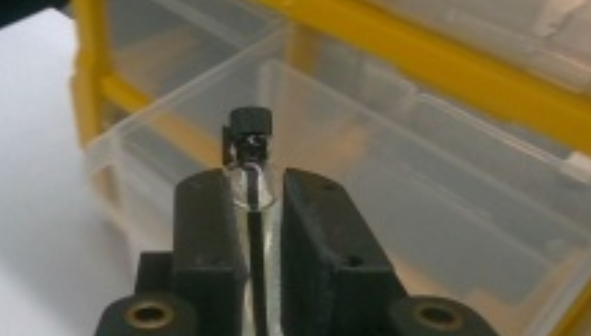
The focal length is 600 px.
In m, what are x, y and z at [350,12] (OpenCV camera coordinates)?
(0.016, -0.049, 0.197)

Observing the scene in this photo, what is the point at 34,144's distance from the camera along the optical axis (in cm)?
44.1

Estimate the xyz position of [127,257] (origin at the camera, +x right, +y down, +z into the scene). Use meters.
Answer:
(-0.109, 0.058, 0.376)

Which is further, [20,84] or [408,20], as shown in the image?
[20,84]

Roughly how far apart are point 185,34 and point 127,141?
11.8 centimetres

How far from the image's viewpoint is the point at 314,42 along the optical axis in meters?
0.217

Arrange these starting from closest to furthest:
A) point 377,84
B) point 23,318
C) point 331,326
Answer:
point 331,326
point 377,84
point 23,318

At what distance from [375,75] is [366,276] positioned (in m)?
0.150

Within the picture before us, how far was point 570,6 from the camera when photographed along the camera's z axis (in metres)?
0.168

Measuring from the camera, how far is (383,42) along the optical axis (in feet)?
0.636

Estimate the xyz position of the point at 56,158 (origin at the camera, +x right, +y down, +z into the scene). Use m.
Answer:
(-0.182, -0.008, 0.434)

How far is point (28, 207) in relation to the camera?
1.296 ft

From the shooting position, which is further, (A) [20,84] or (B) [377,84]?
(A) [20,84]

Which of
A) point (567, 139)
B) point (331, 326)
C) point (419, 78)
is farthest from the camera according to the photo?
point (419, 78)

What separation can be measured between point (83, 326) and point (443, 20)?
262 mm

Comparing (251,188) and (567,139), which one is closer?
(251,188)

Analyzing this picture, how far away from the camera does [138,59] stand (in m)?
0.296

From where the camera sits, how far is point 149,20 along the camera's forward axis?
278mm

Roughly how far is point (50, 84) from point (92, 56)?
224mm

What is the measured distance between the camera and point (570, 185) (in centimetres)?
19.1

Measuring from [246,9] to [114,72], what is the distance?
0.119 metres

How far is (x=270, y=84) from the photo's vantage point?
0.211 metres

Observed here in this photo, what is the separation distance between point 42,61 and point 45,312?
0.893 feet
